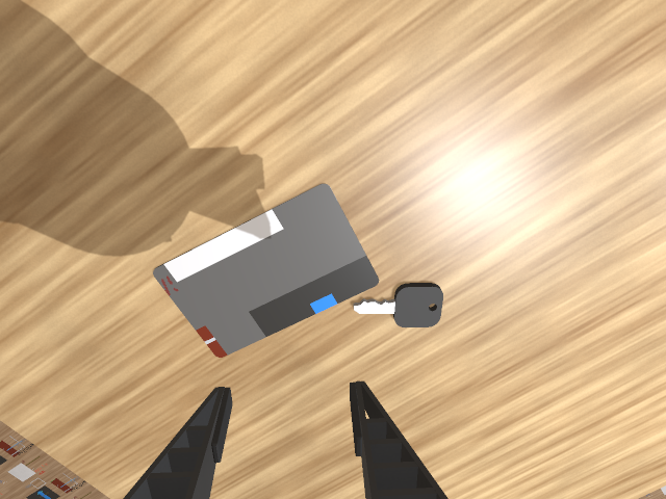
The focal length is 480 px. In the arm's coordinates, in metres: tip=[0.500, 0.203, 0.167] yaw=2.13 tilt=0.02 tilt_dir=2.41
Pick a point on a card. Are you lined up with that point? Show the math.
Card: at (269, 272)
Where the gripper would land: (294, 277)
Error right in the picture ~ -0.010 m
Error up in the picture ~ 0.003 m
Picture right, in the arm's axes = (cos(yaw), sin(yaw)) = (cos(2.13), sin(2.13)) = (-0.531, 0.848)
Picture up, in the arm's axes = (-sin(yaw), cos(yaw)) = (-0.848, -0.531)
Move = error right * picture right + error up * picture up = -0.010 * (-0.531, 0.848) + 0.003 * (-0.848, -0.531) = (0.003, -0.010) m
New position = tip + move = (0.500, 0.203) + (0.003, -0.010) = (0.503, 0.193) m
Length of the move = sqrt(0.003**2 + (-0.010)**2) = 0.010 m
Lined up (within 0.02 m)? 0.010 < 0.02, so yes
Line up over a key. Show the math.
Key: at (408, 305)
Where the gripper would land: (294, 277)
Error right in the picture ~ 0.052 m
Error up in the picture ~ -0.015 m
Picture right, in the arm's axes = (cos(yaw), sin(yaw)) = (cos(2.13), sin(2.13)) = (-0.531, 0.848)
Picture up, in the arm's axes = (-sin(yaw), cos(yaw)) = (-0.848, -0.531)
Move = error right * picture right + error up * picture up = 0.052 * (-0.531, 0.848) + (-0.015) * (-0.848, -0.531) = (-0.015, 0.052) m
New position = tip + move = (0.500, 0.203) + (-0.015, 0.052) = (0.485, 0.255) m
Length of the move = sqrt((-0.015)**2 + 0.052**2) = 0.054 m
Lined up already (within 0.02 m)? 0.054 >= 0.02, so no
